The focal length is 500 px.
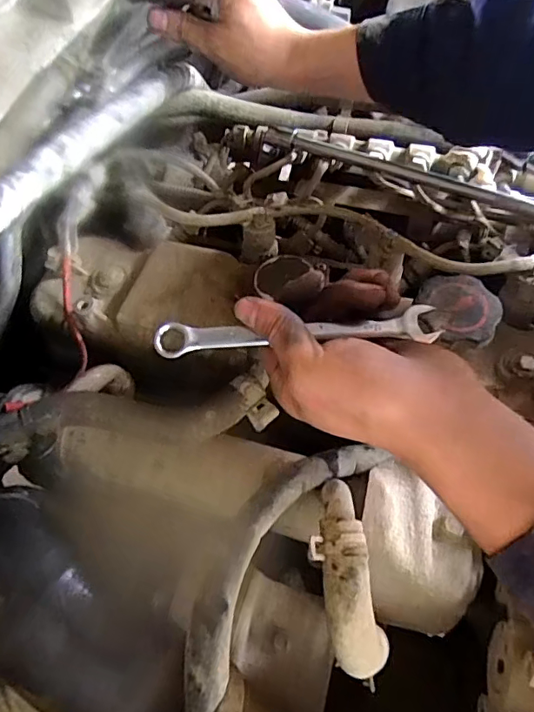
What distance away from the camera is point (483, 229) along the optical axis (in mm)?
391

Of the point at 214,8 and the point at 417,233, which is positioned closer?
the point at 214,8

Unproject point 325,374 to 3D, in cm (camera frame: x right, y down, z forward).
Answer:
(2.7, 0.8, 23.2)

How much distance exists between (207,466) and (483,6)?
0.349 metres

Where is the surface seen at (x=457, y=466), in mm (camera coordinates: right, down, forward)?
(82, 47, 216)

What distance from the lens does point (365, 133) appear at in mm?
505

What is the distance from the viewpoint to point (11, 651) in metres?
0.232

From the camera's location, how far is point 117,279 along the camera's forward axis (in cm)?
40.6

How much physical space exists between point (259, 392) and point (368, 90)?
254 millimetres

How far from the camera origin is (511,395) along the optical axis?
1.086 feet

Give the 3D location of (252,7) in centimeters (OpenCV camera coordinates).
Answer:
(-1.1, -26.8, 37.1)

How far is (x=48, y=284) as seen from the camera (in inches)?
16.22

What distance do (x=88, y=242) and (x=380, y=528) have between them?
0.336 metres

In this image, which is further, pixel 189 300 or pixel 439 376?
pixel 189 300

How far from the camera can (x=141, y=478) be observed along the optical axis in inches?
13.54

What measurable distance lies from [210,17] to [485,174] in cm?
25.5

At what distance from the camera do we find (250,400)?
0.327 meters

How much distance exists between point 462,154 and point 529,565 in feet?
1.109

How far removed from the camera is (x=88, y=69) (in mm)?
337

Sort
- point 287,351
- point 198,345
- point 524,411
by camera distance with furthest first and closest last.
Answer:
point 524,411 > point 198,345 > point 287,351

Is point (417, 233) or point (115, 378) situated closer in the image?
point (115, 378)

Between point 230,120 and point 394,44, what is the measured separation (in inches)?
8.39

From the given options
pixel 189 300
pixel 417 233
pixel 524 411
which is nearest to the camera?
pixel 524 411
